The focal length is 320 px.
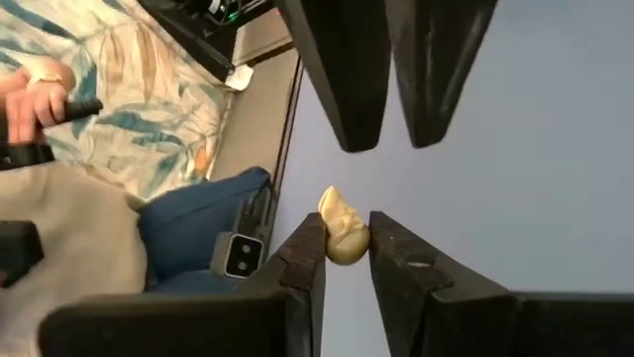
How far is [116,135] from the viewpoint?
1.607 m

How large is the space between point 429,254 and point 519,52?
27.0 cm

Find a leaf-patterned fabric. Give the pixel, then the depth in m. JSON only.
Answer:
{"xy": [130, 89], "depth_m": 1.604}

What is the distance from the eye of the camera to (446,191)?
10.44 inches

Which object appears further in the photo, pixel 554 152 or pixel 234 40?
pixel 234 40

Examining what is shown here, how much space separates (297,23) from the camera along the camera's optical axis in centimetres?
9.0

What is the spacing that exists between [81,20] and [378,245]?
184.8cm

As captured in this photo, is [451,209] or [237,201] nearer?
[451,209]

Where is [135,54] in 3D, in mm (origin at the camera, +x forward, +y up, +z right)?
(1584, 603, -892)

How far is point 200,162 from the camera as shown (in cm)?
190.9

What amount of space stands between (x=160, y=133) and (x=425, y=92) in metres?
1.896

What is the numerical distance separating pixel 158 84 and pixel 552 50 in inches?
70.64

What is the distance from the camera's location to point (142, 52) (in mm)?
1603

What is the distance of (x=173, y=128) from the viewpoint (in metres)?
1.784

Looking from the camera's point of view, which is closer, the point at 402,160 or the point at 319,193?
the point at 402,160

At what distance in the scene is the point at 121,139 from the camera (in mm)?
1624

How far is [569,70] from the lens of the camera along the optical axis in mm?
239

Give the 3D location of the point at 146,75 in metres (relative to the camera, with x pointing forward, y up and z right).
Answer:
(1.637, 0.511, -0.865)
